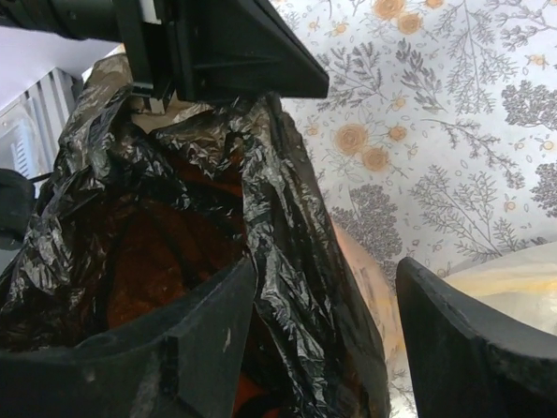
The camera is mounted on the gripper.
Say the depth of the spot at (104, 111).
1) 56.8 cm 2) 13.4 cm 3) 117.2 cm 4) 27.6 cm
4
In terms of distance to the camera, which is greater: the spot at (77, 327) or the spot at (317, 153)?
1) the spot at (317, 153) 2) the spot at (77, 327)
1
How far off is the spot at (171, 306) from the spot at (402, 220)?
1) 135.1 cm 2) 36.5 cm 3) 19.0 cm 4) 70.3 cm
2
